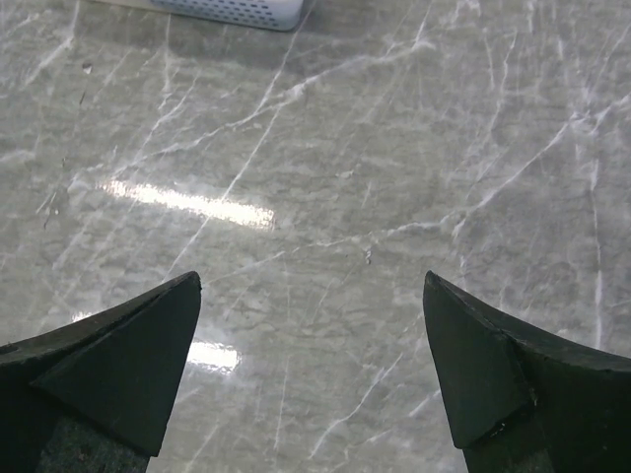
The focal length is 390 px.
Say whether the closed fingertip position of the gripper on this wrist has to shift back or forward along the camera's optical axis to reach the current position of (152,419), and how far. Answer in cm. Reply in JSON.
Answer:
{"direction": "back", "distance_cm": 4.0}

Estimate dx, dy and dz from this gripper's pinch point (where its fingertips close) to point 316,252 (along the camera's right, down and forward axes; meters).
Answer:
(-0.001, 0.000, 0.236)

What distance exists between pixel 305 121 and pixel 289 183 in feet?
0.22

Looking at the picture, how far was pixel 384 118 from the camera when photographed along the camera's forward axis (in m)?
0.40

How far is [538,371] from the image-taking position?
6.9 centimetres

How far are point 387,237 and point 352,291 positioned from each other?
0.206ft

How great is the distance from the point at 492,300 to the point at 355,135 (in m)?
0.21

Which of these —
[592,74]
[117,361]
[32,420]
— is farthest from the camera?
[592,74]

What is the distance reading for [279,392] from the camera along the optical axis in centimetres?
37.2

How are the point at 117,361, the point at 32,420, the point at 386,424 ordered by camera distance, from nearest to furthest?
the point at 32,420 → the point at 117,361 → the point at 386,424

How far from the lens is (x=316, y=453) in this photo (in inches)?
14.36

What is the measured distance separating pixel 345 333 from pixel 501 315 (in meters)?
0.29

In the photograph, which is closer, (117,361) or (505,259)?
(117,361)

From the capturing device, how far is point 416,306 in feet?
1.23

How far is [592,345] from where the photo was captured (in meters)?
0.36

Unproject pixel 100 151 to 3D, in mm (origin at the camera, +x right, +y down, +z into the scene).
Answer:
(-238, -89, 409)

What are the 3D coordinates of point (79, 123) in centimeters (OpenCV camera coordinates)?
(-26.3, -12.0, 41.4)

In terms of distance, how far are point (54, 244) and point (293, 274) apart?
0.25 m

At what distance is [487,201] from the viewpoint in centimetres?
38.1

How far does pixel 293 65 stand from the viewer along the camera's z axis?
1.337 ft

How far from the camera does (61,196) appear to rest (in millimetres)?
406

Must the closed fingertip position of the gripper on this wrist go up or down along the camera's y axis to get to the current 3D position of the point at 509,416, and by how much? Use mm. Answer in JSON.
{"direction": "down", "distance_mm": 19}

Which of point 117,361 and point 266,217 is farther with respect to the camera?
point 266,217

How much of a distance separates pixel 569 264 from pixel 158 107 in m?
0.45

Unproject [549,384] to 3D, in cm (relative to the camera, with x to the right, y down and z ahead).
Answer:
(3.9, 2.6, 6.5)

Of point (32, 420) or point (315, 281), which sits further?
point (315, 281)

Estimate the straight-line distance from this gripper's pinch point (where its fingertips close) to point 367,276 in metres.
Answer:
0.24
